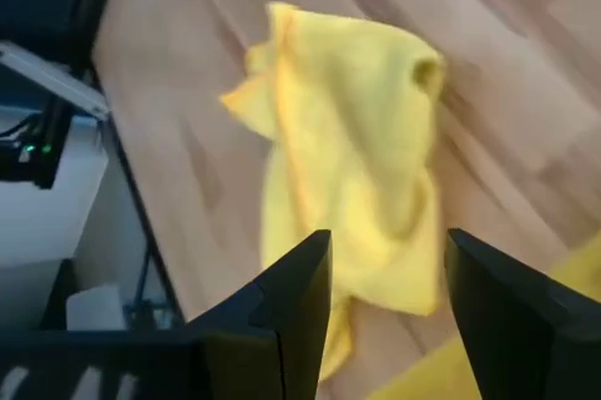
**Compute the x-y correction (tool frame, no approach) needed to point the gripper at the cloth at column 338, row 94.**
Left 1.8 centimeters; up 2.3 centimeters.

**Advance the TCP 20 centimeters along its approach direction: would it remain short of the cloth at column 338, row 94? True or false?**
False.

